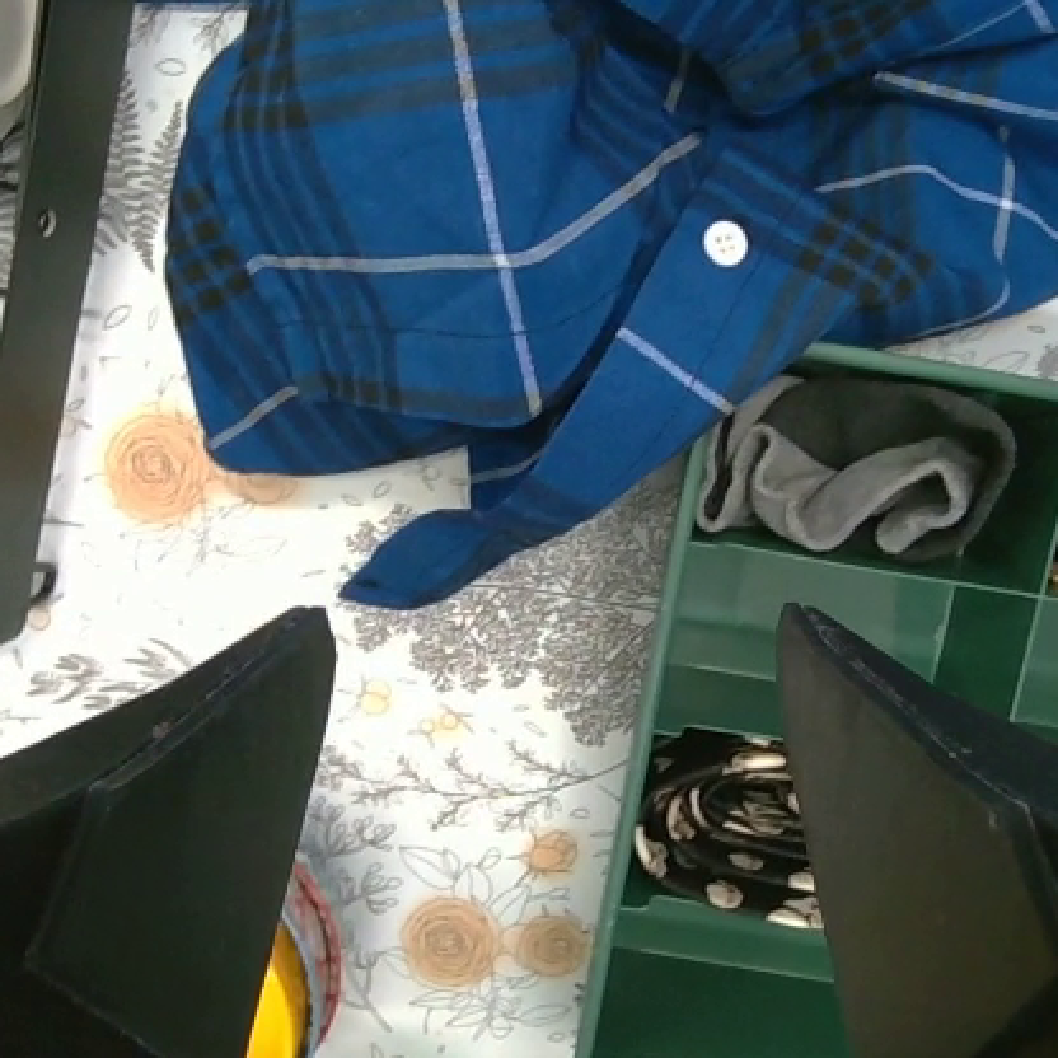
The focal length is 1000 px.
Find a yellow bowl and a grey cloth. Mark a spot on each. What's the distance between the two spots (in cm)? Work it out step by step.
Yellow bowl: pixel (281, 1021), depth ≈ 30.1 cm
Grey cloth: pixel (832, 456), depth ≈ 32.7 cm
Gap in the image plane ≈ 24.5 cm
Depth gap = 32.7 − 30.1 = 2.6 cm
Distance = √(gap in the image plane² + depth gap²) = √(24.5² + 2.6²) = 24.6 cm
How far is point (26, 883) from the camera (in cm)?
6.5
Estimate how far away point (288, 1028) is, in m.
0.304
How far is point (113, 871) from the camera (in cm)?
7.7
